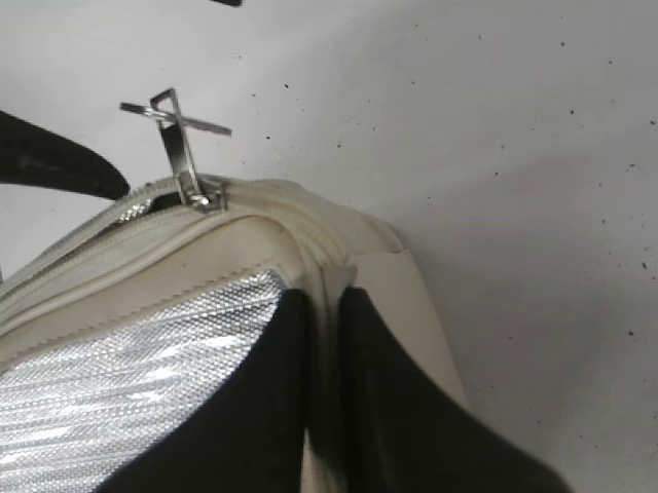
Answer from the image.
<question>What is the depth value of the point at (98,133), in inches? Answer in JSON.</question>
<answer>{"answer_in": 11.0}</answer>
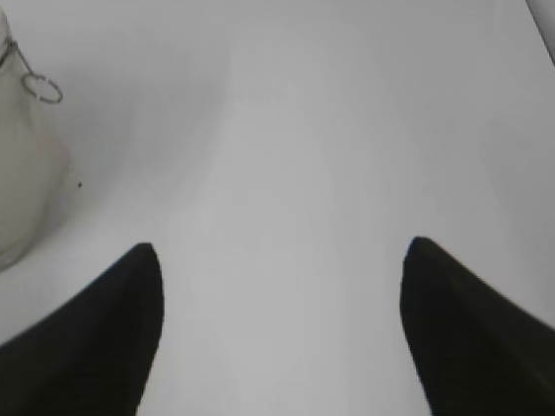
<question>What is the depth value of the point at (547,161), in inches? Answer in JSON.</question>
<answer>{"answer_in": 16.4}</answer>
